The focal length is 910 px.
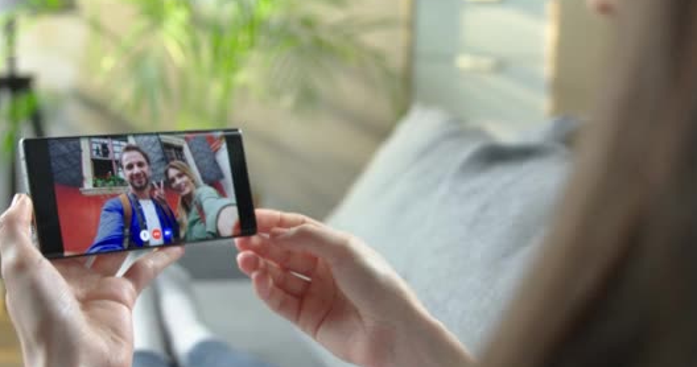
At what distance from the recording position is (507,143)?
4.24 ft

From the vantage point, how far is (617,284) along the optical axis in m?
0.33

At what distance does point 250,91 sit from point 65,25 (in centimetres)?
65

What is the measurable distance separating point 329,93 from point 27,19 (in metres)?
1.02

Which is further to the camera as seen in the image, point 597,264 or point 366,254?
point 366,254

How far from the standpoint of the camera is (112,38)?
3.05 meters

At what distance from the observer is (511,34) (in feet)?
9.52

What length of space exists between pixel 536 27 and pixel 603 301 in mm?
2661

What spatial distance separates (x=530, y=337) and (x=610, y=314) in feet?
0.10

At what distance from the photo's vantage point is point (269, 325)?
4.71 feet

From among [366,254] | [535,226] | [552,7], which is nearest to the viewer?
[366,254]

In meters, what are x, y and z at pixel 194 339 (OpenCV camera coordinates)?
(-0.20, 0.20, 1.16)

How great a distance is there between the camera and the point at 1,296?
9.95 feet

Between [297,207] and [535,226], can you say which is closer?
[535,226]

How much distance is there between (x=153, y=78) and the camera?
2.55 meters

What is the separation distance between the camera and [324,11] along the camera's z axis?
3.12 m

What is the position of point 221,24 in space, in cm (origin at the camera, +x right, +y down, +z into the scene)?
(-40, -50, 286)

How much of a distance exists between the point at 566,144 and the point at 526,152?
3.8 inches

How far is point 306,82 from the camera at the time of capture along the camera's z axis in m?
3.02

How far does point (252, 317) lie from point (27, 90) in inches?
54.1

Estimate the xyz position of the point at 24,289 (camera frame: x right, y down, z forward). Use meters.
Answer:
(-0.24, 0.08, 0.67)

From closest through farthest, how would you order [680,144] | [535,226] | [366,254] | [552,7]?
[680,144]
[366,254]
[535,226]
[552,7]

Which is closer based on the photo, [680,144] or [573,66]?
[680,144]
